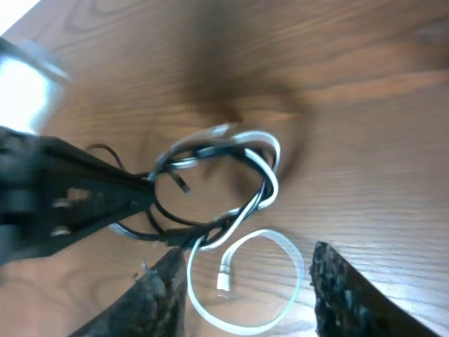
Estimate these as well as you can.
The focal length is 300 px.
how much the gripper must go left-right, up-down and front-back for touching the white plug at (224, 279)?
Should be 0.019 m left, 0.179 m down and 0.179 m forward.
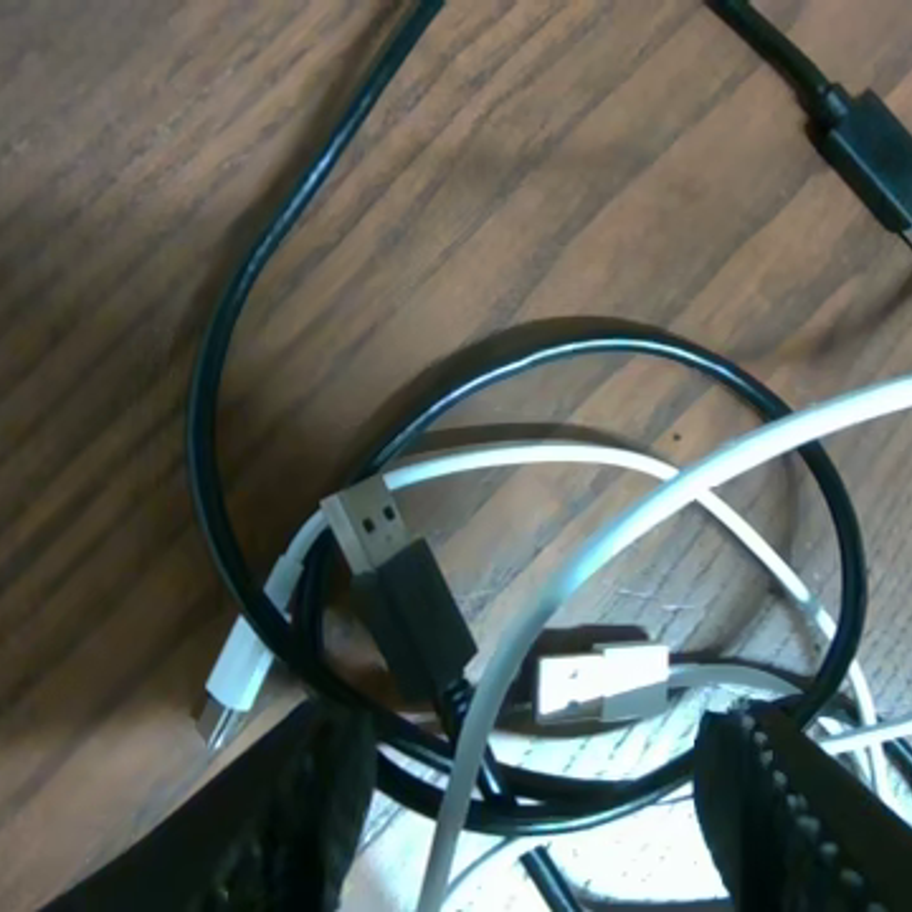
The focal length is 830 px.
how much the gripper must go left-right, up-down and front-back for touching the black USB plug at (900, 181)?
Should be 0.076 m right, 0.049 m up and 0.109 m forward.
